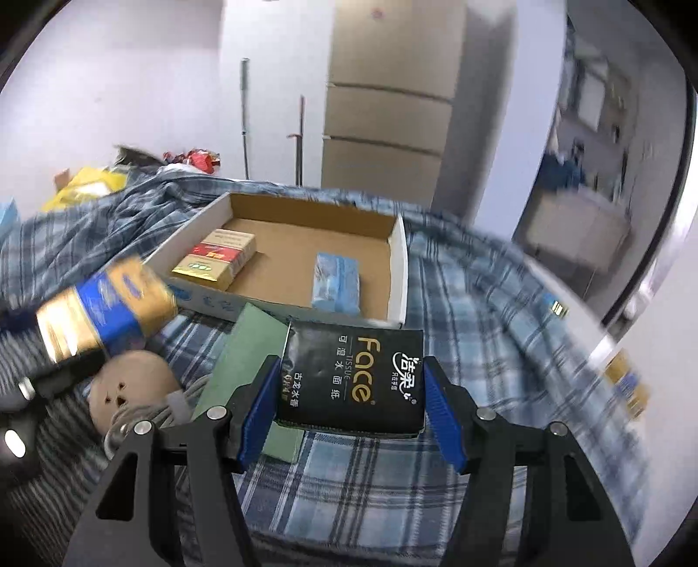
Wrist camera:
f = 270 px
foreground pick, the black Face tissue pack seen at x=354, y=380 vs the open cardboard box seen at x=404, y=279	black Face tissue pack
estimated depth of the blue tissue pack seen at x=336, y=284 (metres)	0.229
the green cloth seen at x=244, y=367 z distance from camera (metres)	0.159
